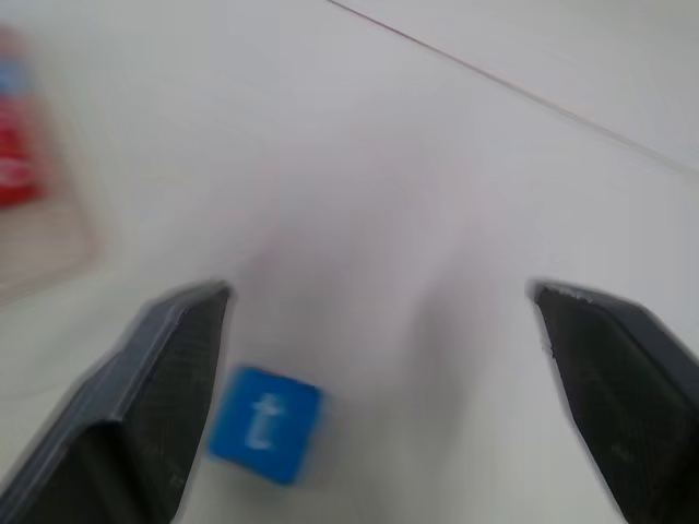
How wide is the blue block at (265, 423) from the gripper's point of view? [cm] About 2.8 cm, judging by the image.
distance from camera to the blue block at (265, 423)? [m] The blue block at (265, 423) sits about 0.126 m away.
